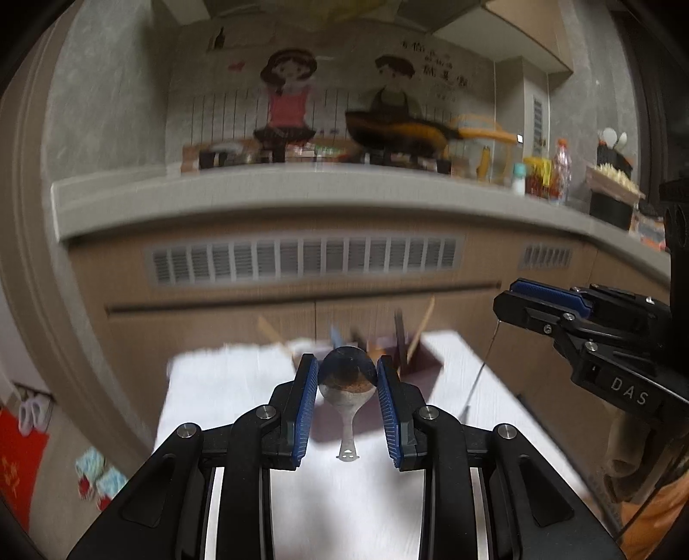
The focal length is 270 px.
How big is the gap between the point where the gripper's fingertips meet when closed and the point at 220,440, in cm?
7.5

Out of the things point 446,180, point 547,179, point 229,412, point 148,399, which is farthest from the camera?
point 547,179

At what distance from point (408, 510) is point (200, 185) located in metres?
0.51

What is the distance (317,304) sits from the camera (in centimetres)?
48.0

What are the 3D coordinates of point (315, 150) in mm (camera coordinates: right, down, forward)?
(-108, -504, 849)

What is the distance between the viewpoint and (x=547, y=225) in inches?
20.68

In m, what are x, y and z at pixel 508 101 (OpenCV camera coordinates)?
(0.731, -0.852, 0.786)

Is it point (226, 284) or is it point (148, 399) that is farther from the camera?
point (148, 399)

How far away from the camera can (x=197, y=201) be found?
0.32m

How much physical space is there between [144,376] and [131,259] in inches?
10.96

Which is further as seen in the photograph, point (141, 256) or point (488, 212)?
point (488, 212)

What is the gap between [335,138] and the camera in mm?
844

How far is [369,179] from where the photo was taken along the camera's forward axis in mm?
369

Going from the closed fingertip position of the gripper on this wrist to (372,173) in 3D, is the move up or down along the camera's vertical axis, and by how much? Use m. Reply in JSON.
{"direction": "up", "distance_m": 0.210}

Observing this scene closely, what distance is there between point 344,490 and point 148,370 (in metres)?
0.48

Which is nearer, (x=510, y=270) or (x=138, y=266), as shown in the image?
(x=138, y=266)

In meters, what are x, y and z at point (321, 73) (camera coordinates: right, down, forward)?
(-0.085, -0.784, 0.714)

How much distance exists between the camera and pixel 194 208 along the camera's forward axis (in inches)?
12.85

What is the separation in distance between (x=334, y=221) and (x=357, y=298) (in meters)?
0.16

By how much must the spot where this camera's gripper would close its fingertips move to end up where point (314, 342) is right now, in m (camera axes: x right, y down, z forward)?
(-0.060, 0.066, 0.378)

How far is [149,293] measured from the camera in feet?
1.25

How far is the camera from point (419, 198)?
1.313ft

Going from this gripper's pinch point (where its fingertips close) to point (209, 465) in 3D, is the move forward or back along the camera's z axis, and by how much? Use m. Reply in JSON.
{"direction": "back", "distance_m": 0.067}

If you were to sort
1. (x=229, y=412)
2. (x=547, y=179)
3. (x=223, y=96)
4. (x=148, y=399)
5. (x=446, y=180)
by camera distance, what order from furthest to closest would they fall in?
(x=547, y=179)
(x=223, y=96)
(x=148, y=399)
(x=446, y=180)
(x=229, y=412)

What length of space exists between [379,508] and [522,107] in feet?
4.43

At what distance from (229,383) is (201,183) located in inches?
12.67

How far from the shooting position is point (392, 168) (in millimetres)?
611
